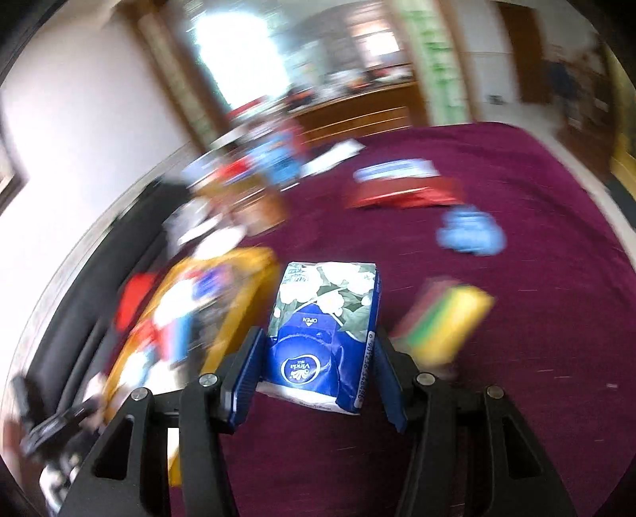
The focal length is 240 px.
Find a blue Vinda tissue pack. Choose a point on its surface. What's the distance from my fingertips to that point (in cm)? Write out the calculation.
Where the fingertips would meet: pixel (319, 334), depth: about 12.9 cm
Blue Vinda tissue pack: pixel (326, 330), depth: about 10.7 cm
Forward = object depth - fingertip depth = 10.7 - 12.9 = -2.2 cm
Right of the fingertips: about 0.3 cm
Down from the fingertips: about -0.8 cm
Straight-line distance = sqrt(forward^2 + right^2 + down^2) = sqrt((-2.2)^2 + 0.3^2 + (-0.8)^2) = 2.4 cm
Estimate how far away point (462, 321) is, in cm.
18.1
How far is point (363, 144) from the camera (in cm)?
57.8
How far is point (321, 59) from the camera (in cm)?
94.5
